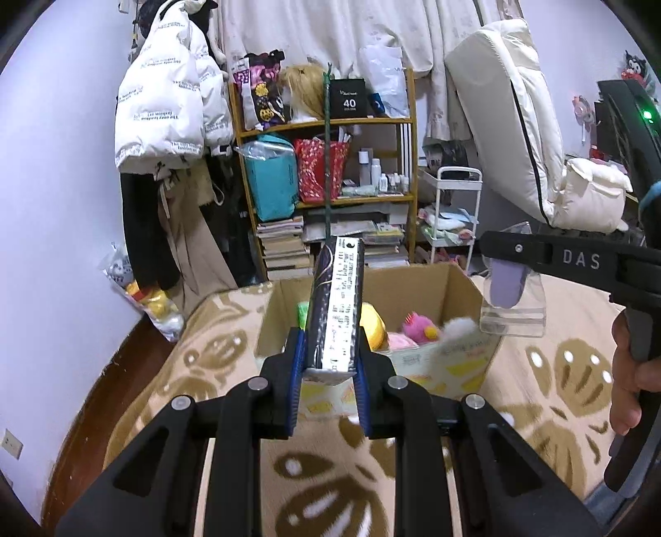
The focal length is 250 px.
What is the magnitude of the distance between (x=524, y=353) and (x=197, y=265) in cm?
109.3

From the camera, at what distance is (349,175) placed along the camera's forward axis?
3.638ft

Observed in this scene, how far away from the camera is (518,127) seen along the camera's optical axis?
1.771 ft

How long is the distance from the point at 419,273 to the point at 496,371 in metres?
0.184

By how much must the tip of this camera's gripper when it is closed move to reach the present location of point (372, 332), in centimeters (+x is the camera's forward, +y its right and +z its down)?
(11.5, 4.5, 2.8)

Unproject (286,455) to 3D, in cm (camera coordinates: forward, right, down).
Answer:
(21.8, -4.3, 20.1)

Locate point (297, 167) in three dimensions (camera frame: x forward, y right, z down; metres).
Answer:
(0.926, -0.113, -0.393)

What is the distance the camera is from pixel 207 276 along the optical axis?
3.296 ft

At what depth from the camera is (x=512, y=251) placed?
13.0 centimetres

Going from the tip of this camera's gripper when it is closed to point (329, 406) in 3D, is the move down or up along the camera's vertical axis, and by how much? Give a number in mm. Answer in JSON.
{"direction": "down", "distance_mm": 109}

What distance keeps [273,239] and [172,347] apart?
0.688 metres

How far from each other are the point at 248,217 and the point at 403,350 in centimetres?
99.8

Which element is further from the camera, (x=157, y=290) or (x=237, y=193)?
(x=237, y=193)

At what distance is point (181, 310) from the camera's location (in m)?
0.958

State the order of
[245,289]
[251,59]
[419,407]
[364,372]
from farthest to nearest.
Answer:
[251,59]
[245,289]
[364,372]
[419,407]

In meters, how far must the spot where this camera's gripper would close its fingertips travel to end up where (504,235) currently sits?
0.130

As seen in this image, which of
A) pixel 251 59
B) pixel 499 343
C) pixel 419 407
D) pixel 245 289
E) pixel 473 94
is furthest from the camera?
pixel 473 94

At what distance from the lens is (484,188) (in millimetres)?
1161

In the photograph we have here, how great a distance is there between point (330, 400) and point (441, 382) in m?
0.117

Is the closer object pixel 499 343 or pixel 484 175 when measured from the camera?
pixel 499 343

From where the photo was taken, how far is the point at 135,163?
19.51 inches

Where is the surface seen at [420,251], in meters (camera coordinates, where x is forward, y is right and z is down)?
(1.219, 0.472, -0.086)

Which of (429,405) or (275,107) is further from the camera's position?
(275,107)

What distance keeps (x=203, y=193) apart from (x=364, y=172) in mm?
671

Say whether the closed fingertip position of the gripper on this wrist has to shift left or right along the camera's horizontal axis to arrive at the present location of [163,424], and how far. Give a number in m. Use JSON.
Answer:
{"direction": "left", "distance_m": 0.046}

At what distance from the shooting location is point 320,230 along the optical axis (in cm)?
106.4

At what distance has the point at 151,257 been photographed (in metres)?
0.772
